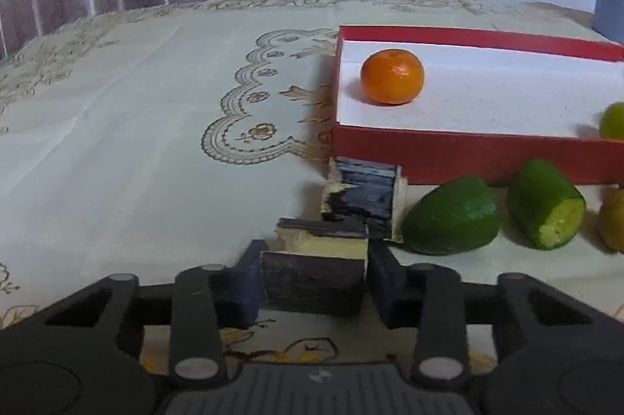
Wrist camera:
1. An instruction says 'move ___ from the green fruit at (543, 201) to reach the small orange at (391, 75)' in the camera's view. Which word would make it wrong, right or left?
Right.
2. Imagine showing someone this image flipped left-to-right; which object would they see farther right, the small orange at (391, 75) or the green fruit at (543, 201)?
The small orange.
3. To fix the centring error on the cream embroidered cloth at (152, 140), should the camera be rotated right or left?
Left.
